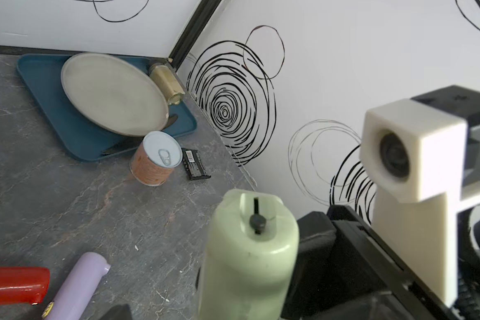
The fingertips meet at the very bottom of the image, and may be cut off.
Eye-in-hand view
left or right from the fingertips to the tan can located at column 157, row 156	left
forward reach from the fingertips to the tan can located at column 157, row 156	0.37 metres
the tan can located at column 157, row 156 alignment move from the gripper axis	0.16 metres to the left, 0.13 metres down
